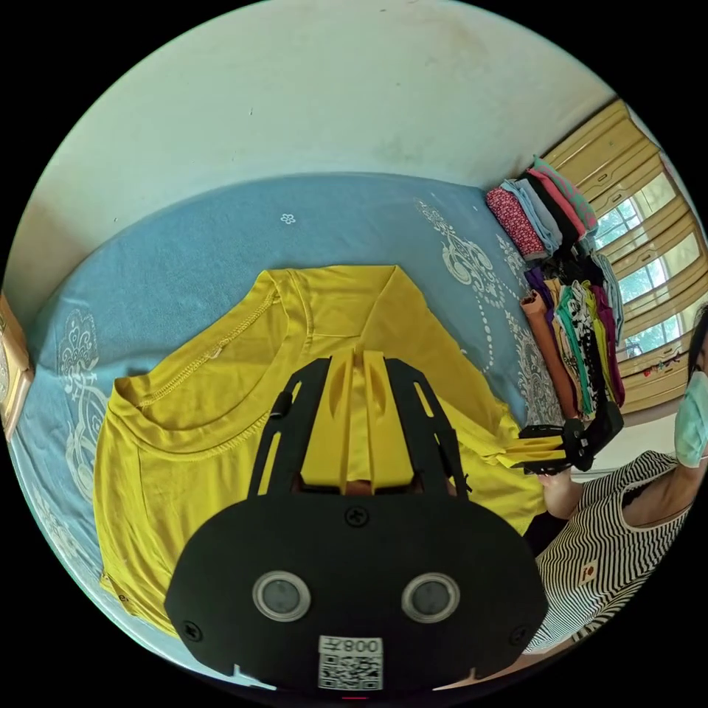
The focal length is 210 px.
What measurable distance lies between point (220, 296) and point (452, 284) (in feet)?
1.66

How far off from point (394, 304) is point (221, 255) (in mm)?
324

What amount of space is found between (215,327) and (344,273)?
229mm

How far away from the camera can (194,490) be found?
202 millimetres

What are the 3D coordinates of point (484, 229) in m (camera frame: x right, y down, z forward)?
(0.565, -0.571, 0.700)

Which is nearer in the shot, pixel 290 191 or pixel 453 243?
pixel 290 191

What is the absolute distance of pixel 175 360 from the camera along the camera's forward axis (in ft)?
0.75

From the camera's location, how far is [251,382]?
0.26 m

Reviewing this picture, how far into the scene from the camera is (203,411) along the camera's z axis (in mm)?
236

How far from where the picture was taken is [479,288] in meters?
0.52

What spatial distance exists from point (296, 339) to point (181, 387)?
0.601 ft

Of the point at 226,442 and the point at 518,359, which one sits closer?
the point at 226,442

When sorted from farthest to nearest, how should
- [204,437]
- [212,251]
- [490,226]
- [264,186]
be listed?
[490,226]
[264,186]
[212,251]
[204,437]

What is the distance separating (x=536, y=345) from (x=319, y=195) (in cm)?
85.5

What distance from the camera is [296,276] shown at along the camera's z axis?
1.016ft

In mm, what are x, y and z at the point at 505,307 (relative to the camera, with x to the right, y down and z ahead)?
(492, -174, 567)

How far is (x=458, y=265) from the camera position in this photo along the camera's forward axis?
514mm

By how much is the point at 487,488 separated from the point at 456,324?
0.39m

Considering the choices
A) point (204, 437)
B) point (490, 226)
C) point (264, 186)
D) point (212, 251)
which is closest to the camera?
point (204, 437)

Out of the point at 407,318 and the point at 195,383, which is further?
the point at 407,318

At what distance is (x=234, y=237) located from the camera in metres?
0.30

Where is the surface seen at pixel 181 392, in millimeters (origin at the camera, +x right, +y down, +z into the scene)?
(-244, 45, 228)

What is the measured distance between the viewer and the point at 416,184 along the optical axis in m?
0.58
